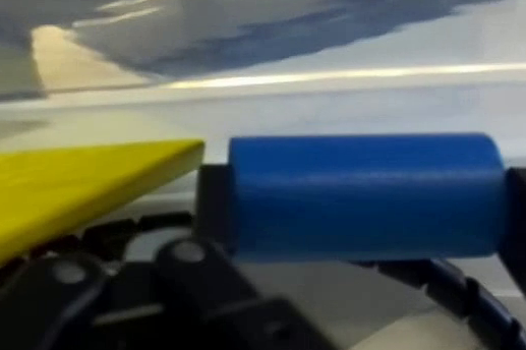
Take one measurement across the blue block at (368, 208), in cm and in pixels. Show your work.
True span ≈ 2.7 cm
Opposite edges: (367, 135), (369, 259)
Span in pixels = √((369 - 367)² + (259 - 135)²) = 124 px
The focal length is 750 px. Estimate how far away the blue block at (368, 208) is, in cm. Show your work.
Depth = focal length × true span / span in pixels = 750 × 2.7 / 124 = 16.3 cm
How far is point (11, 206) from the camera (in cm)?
16.9
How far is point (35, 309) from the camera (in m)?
0.106
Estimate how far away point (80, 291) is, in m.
0.110
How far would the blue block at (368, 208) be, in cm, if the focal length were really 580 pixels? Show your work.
Depth = focal length × true span / span in pixels = 580 × 2.7 / 124 = 12.6 cm
